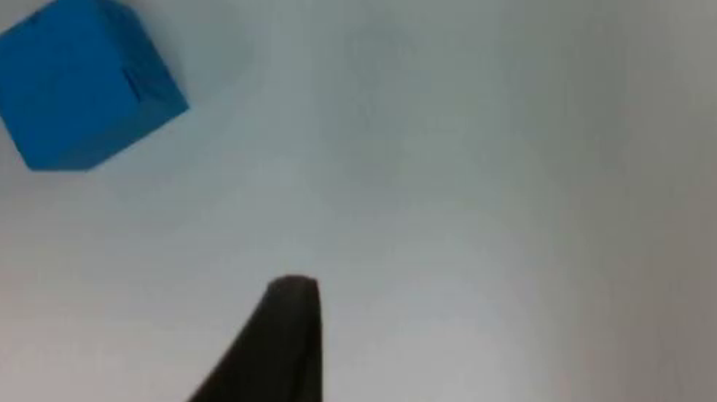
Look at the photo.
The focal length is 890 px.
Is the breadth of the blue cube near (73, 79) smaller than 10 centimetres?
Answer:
yes
